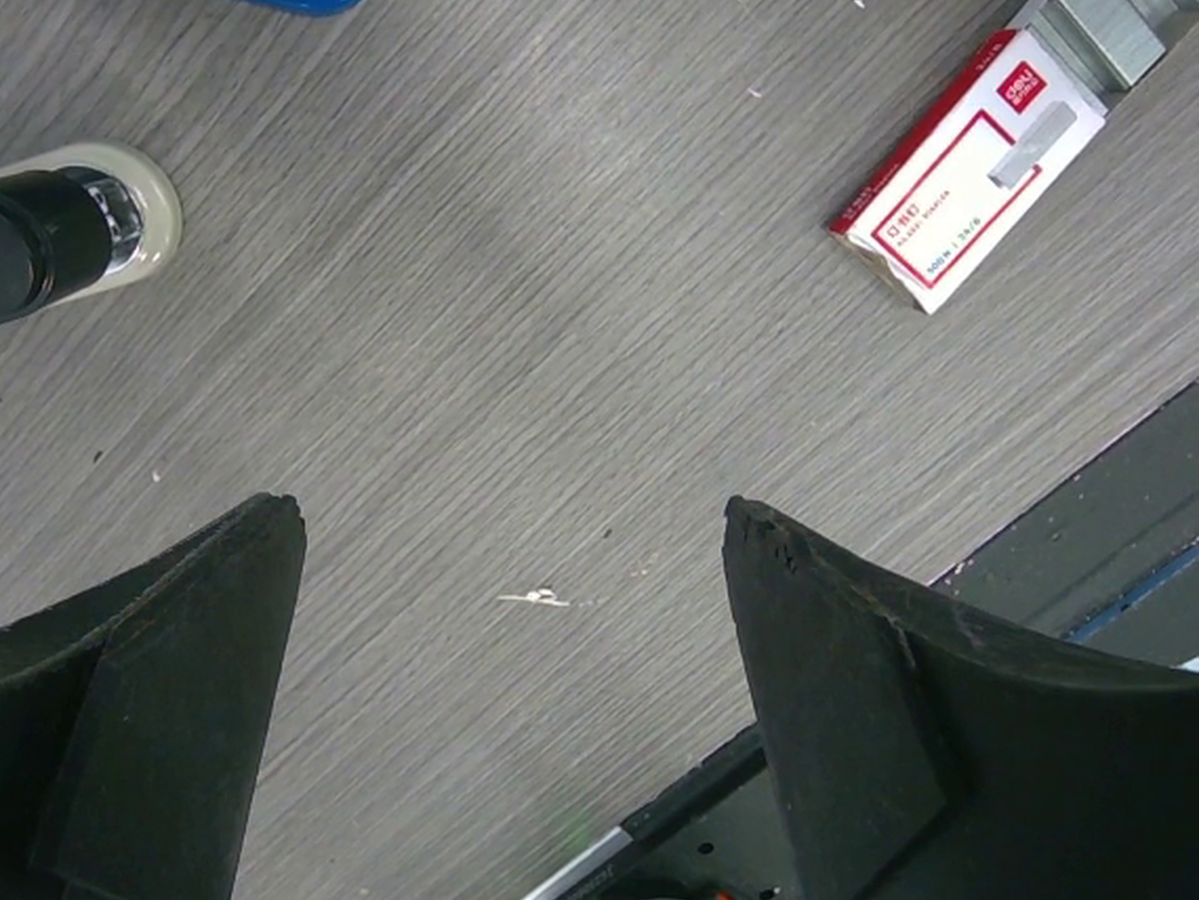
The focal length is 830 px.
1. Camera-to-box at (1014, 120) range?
22.0cm.
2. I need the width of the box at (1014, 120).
3.9cm.
